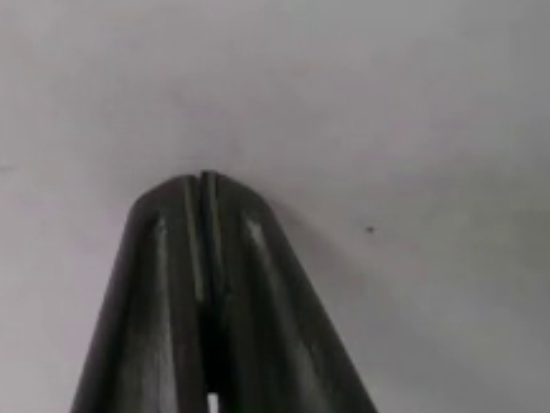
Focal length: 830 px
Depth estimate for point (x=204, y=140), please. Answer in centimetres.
Approx. 13.0 cm.
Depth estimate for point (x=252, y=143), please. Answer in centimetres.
Approx. 12.7 cm.
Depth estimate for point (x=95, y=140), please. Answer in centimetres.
Approx. 13.7 cm.
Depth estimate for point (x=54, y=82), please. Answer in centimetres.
Approx. 12.8 cm.
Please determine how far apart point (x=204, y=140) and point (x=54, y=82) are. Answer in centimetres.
Approx. 2.5 cm.
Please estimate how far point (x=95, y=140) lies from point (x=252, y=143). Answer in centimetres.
Approx. 2.8 cm.
